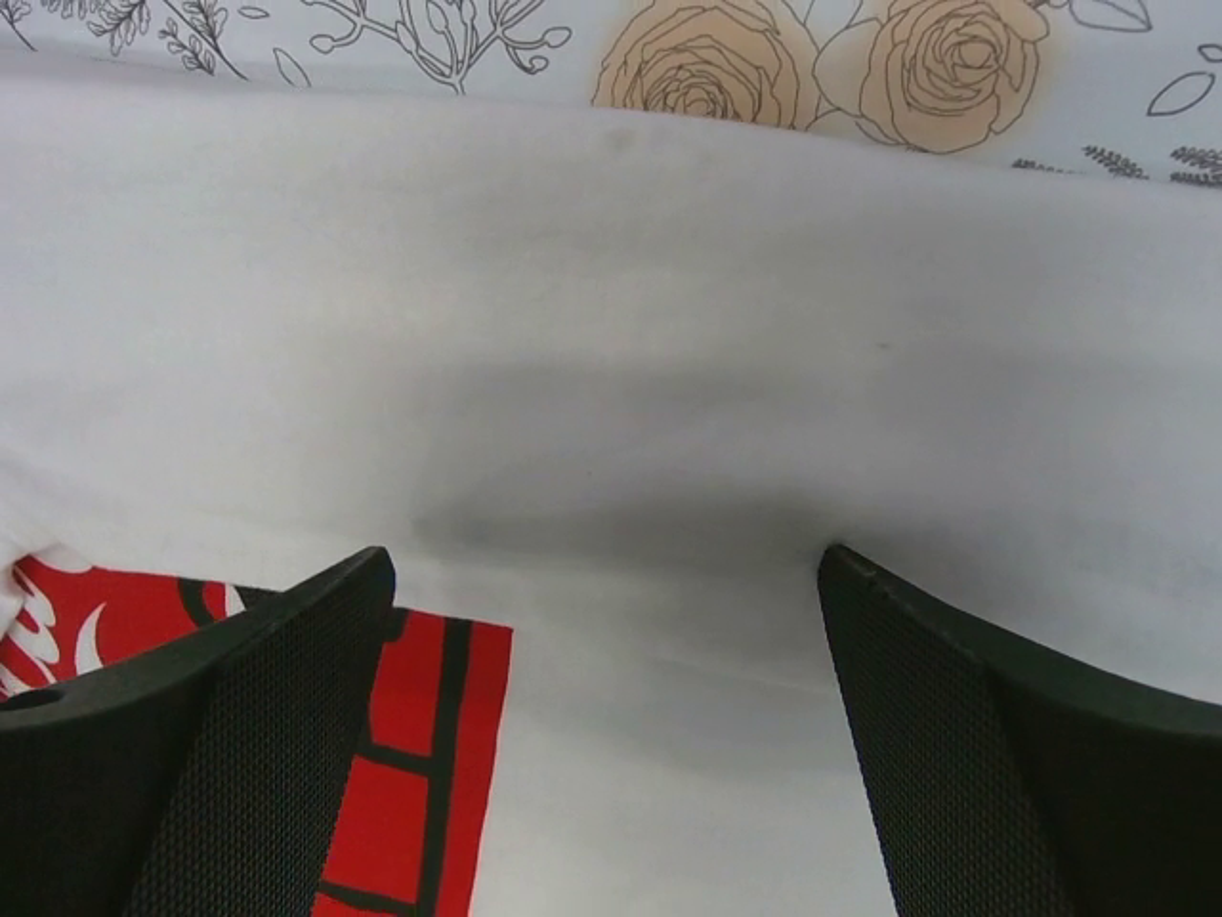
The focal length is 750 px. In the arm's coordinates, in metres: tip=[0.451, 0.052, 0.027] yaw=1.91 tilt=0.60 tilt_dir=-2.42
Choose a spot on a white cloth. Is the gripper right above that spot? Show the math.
White cloth: pixel (596, 362)
Going straight down, the gripper lands at: (616, 544)
Error right in the picture ≈ -0.004 m
Error up in the picture ≈ 0.039 m
Picture right, in the arm's axes = (cos(yaw), sin(yaw)) = (cos(1.91), sin(1.91)) = (-0.333, 0.943)
Picture up, in the arm's axes = (-sin(yaw), cos(yaw)) = (-0.943, -0.333)
Move = error right · picture right + error up · picture up = -0.004 · (-0.333, 0.943) + 0.039 · (-0.943, -0.333) = (-0.035, -0.017) m
New position = tip + move = (0.451, 0.052) + (-0.035, -0.017) = (0.416, 0.035) m
Length of the move = √((-0.035)² + (-0.017)²) = 0.039 m
Lined up (within 0.02 m)? 0.039 ≥ 0.02, so no
